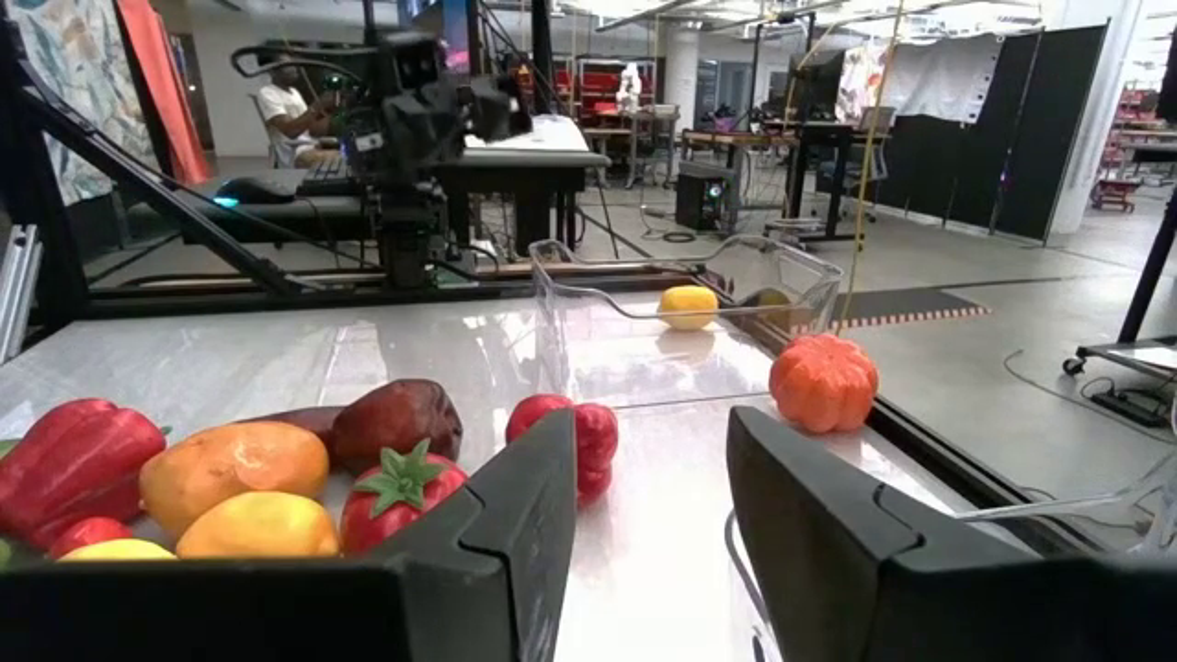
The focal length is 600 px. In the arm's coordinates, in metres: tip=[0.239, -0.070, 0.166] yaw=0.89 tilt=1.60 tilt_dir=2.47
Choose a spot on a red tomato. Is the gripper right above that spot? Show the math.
Red tomato: at (100, 530)
Going straight down, the gripper lands: below the image
Error right in the image ≈ -0.251 m
Error up in the image ≈ 0.145 m
Image right, in the arm's axes = (cos(yaw), sin(yaw)) = (cos(0.89), sin(0.89)) = (0.629, 0.777)
Image up, in the arm's axes = (-sin(yaw), cos(yaw)) = (-0.777, 0.629)
Move = error right × image right + error up × image up = -0.251 × (0.629, 0.777) + 0.145 × (-0.777, 0.629) = (-0.271, -0.104) m
Goal = tip + move = (0.239, -0.070) + (-0.271, -0.104) = (-0.032, -0.174) m
Length of the move = √((-0.271)² + (-0.104)²) = 0.290 m
Lined up (within 0.02 m)? 0.290 ≥ 0.02, so no
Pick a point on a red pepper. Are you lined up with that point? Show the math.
Red pepper: at (76, 460)
Going straight down, the gripper lands: below the image
Error right in the image ≈ -0.277 m
Error up in the image ≈ 0.169 m
Image right, in the arm's axes = (cos(yaw), sin(yaw)) = (cos(0.89), sin(0.89)) = (0.629, 0.777)
Image up, in the arm's axes = (-sin(yaw), cos(yaw)) = (-0.777, 0.629)
Move = error right × image right + error up × image up = -0.277 × (0.629, 0.777) + 0.169 × (-0.777, 0.629) = (-0.306, -0.109) m
Goal = tip + move = (0.239, -0.070) + (-0.306, -0.109) = (-0.067, -0.179) m
Length of the move = √((-0.306)² + (-0.109)²) = 0.325 m
Lined up (within 0.02 m)? 0.325 ≥ 0.02, so no
